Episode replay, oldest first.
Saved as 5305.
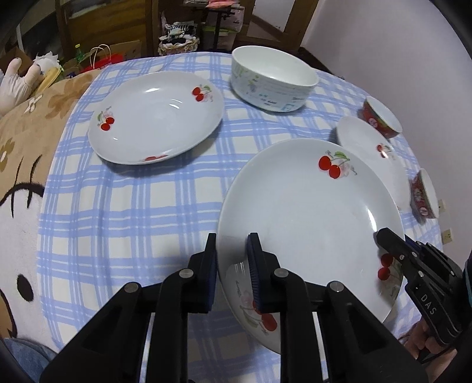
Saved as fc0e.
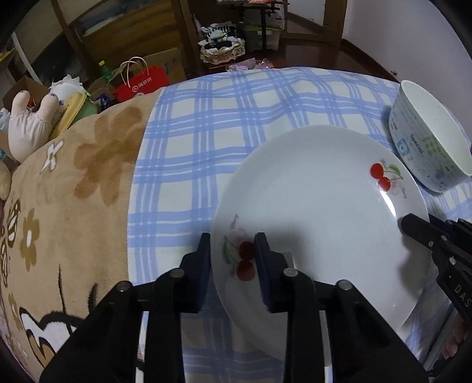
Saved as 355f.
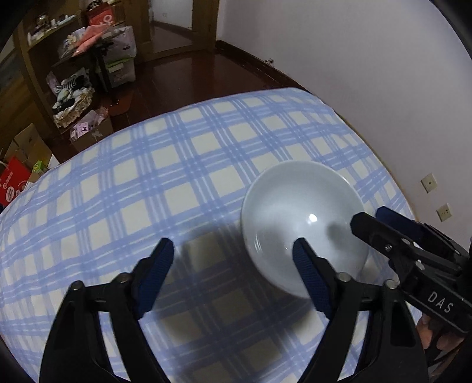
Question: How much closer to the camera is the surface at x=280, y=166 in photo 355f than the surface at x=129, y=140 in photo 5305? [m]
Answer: 0.061

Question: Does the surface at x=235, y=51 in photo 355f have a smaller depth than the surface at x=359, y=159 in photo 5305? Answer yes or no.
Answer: no

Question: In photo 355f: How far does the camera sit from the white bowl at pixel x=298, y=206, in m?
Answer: 0.173

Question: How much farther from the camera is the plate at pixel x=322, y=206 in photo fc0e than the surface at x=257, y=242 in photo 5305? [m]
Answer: 0.029

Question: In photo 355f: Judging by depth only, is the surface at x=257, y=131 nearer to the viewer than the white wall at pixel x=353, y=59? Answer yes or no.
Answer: yes

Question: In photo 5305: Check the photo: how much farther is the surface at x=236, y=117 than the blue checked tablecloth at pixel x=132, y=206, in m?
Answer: 0.071

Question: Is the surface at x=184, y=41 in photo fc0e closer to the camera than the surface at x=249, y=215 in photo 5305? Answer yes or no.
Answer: no

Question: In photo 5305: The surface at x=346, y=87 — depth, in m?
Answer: 0.380

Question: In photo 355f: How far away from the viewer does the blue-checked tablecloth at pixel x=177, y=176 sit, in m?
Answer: 0.185

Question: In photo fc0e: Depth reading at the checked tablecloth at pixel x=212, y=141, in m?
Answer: 0.171

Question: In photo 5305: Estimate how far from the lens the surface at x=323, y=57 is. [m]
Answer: 1.326

